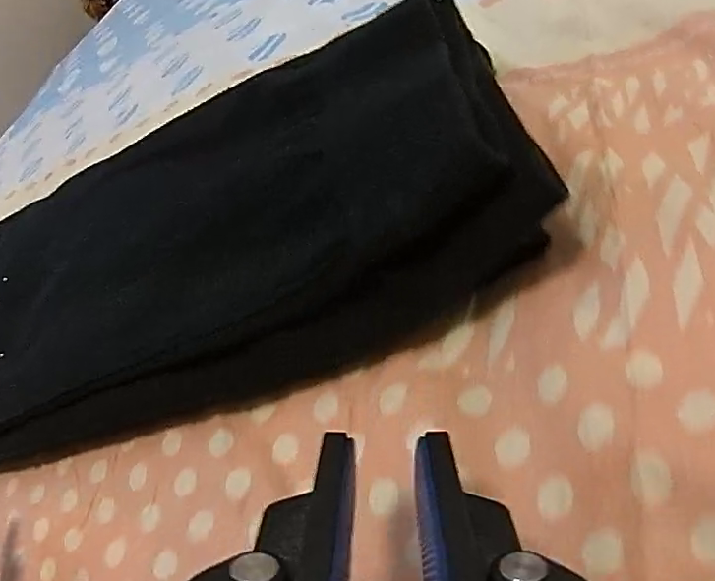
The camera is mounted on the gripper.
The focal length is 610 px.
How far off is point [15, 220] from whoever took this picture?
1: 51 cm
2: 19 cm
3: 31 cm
3
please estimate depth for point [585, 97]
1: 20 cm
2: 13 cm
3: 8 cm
1
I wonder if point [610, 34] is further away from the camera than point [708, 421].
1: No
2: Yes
2
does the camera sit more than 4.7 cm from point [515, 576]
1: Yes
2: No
1
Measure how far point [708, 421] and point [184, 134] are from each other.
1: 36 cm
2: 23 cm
2
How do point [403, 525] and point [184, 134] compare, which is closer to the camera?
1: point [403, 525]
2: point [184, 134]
1
